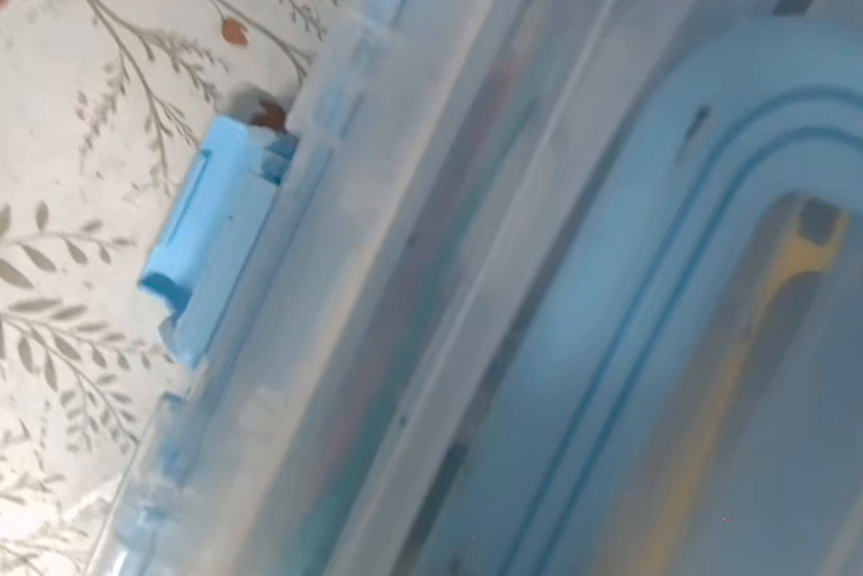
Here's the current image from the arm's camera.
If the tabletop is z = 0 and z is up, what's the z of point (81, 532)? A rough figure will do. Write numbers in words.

zero centimetres

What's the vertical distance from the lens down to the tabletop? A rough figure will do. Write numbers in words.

twenty centimetres

